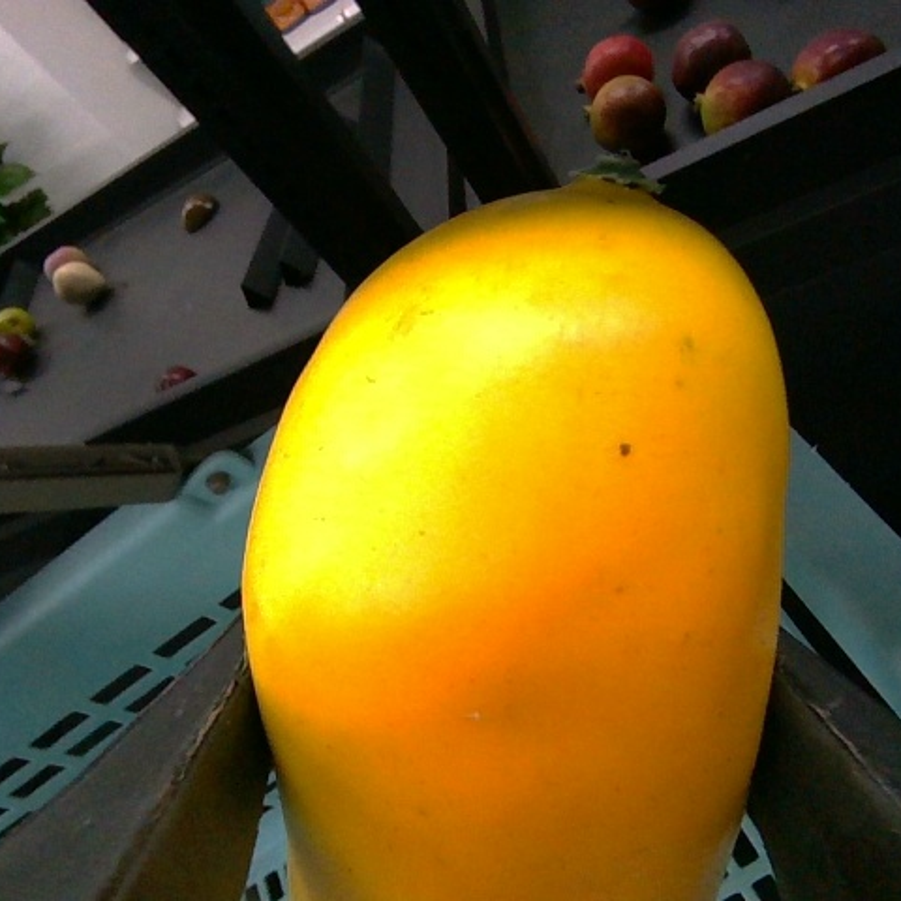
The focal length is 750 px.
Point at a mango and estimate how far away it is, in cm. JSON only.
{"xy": [524, 547], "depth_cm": 6.4}
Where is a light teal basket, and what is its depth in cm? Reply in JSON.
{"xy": [29, 648], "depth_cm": 23.9}
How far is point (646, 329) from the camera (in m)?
0.07
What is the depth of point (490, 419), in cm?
6.5
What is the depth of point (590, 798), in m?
0.07
